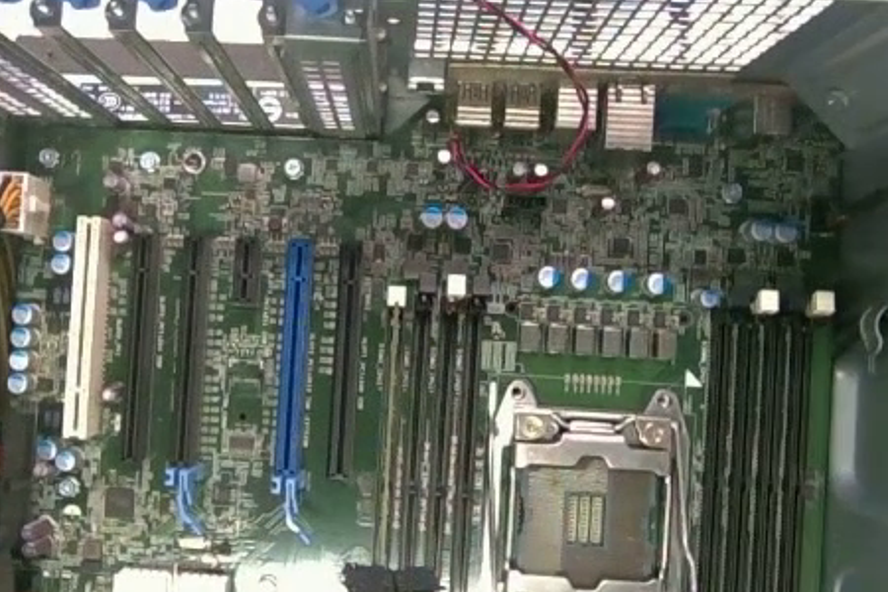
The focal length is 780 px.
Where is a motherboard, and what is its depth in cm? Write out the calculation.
Pixel: (304, 358)
Edge pixels: (14, 398), (825, 407)
Apparent span = √((825 − 14)² + (407 − 398)²) = 811 px
Physical span ≈ 31.8 cm
Depth = focal length × physical span / apparent span = 780 × 31.8 / 811 = 30.6 cm
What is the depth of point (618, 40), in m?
0.243
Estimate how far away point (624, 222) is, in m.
0.303
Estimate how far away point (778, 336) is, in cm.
29.3
